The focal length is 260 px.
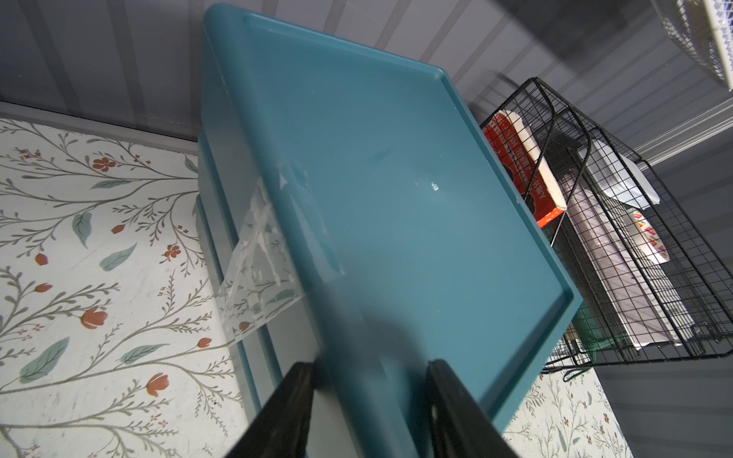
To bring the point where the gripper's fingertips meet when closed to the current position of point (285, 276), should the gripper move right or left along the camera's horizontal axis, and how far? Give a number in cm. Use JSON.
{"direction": "left", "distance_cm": 2.8}

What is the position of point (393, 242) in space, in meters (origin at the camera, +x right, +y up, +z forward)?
(0.013, -0.006, 0.117)

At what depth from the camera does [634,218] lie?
1.241ft

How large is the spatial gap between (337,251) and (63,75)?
1.139ft

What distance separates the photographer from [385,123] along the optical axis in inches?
5.90

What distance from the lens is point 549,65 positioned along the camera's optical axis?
1.093 ft

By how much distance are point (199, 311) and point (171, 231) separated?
8.1 cm

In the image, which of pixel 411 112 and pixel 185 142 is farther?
pixel 185 142

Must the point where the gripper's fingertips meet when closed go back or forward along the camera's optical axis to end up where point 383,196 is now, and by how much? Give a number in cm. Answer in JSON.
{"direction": "forward", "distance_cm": 3.0}

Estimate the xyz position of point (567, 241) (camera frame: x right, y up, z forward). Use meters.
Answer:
(0.326, -0.020, 0.415)

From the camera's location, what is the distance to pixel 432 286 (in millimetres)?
118

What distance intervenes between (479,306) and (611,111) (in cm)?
50.8

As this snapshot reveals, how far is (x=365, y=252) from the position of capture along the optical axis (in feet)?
0.349

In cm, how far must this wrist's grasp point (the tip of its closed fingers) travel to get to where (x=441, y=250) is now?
6.6

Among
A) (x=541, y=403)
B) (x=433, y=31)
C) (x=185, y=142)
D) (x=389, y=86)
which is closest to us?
(x=389, y=86)

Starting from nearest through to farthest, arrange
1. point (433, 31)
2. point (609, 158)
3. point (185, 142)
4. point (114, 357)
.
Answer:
point (114, 357)
point (433, 31)
point (185, 142)
point (609, 158)

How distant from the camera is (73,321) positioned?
202 millimetres

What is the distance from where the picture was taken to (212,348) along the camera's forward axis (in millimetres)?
237

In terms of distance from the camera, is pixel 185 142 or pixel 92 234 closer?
pixel 92 234

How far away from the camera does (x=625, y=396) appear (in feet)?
1.782

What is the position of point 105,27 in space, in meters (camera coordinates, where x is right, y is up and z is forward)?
(-0.224, 0.162, 0.221)

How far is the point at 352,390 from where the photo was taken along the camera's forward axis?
7.2 centimetres

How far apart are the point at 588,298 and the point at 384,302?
442 millimetres

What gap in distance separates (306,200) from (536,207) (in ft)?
0.864

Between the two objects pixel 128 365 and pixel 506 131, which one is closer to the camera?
pixel 128 365

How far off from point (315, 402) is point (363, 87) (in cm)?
15.0

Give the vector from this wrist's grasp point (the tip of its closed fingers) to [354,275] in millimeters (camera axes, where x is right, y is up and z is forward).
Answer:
(-4, 33, 4)
